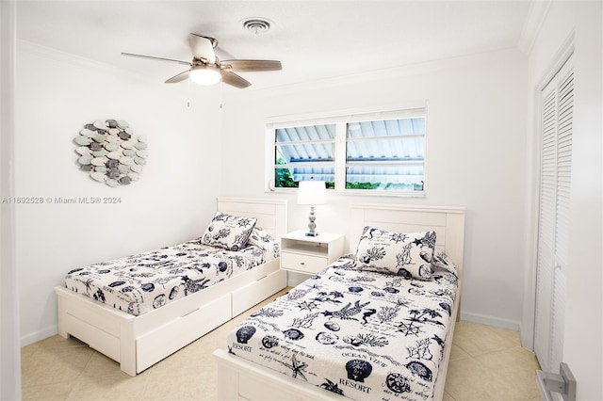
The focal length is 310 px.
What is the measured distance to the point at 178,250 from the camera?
3328 mm

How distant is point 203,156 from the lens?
414 cm

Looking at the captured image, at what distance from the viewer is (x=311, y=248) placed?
3.57 m

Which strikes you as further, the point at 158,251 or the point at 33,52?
the point at 158,251

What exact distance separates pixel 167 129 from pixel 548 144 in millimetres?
3650

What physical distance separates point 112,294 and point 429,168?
115 inches

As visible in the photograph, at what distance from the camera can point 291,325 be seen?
1726mm

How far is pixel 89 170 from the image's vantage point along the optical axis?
9.61 feet

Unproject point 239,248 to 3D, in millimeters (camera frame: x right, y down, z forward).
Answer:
(-662, 521, 3377)

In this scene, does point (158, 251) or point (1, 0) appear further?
point (158, 251)

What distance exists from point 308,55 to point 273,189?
1728 millimetres

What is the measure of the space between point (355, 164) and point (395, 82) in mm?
936

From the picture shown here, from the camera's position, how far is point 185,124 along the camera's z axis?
12.8 feet

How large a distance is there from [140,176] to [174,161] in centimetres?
48

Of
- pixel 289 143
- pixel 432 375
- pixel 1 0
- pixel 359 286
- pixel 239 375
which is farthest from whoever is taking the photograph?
pixel 289 143

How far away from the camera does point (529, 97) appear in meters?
2.62

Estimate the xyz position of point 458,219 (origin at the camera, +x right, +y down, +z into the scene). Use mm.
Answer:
(1460, 180, 2930)

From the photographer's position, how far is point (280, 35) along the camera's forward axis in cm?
245

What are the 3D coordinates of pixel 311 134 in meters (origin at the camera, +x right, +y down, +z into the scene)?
(0.12, -0.82, 3.87)

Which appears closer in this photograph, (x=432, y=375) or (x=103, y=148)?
(x=432, y=375)

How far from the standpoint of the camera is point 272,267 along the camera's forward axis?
11.9 ft

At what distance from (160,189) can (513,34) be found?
3658 mm

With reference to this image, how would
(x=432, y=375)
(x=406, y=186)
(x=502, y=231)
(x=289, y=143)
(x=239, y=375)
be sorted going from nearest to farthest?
(x=432, y=375) → (x=239, y=375) → (x=502, y=231) → (x=406, y=186) → (x=289, y=143)
